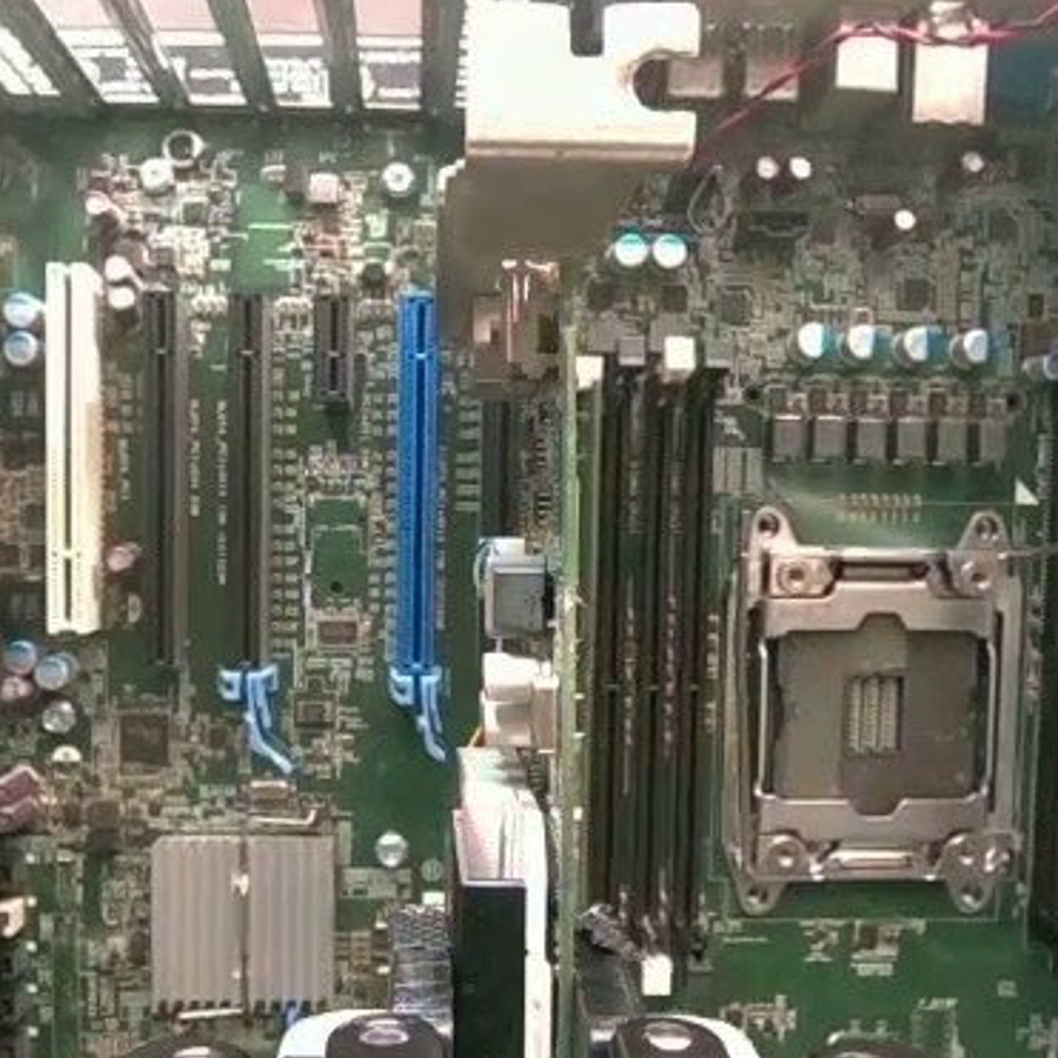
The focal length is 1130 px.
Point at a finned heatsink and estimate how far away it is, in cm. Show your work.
Position in the image: (243, 916)
Opposite edges: (149, 922), (335, 922)
Size in pixels = 335 - 149 = 186 px
Actual size ≈ 4.5 cm
Depth = focal length · actual size / size in pixels = 1130 · 4.5 / 186 = 27.3 cm
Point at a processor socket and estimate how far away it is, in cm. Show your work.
Position in the image: (882, 714)
Opposite edges: (872, 548), (872, 879)
Size in pixels = 879 - 548 = 331 px
Actual size ≈ 8.3 cm
Depth = focal length · actual size / size in pixels = 1130 · 8.3 / 331 = 28.3 cm
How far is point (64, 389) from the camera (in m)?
0.259
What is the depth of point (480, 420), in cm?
27.3
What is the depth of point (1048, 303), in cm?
27.9
